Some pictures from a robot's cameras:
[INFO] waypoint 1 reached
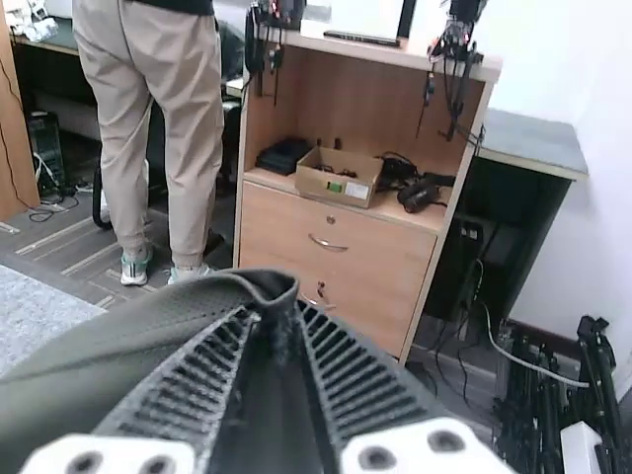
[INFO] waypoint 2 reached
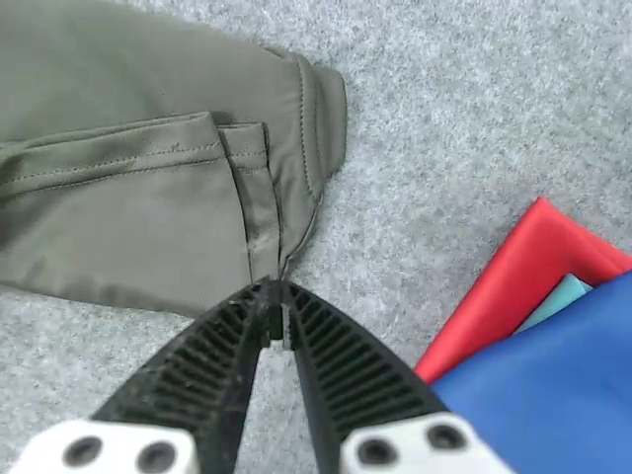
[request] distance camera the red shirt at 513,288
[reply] 22cm
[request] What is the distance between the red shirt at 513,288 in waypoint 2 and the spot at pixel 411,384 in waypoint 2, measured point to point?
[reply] 15cm
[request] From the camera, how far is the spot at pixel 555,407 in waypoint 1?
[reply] 106cm
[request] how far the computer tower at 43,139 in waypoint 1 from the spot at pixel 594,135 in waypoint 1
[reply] 195cm
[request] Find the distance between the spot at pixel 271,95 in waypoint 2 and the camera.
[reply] 20cm
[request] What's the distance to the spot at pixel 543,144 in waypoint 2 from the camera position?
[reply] 21cm
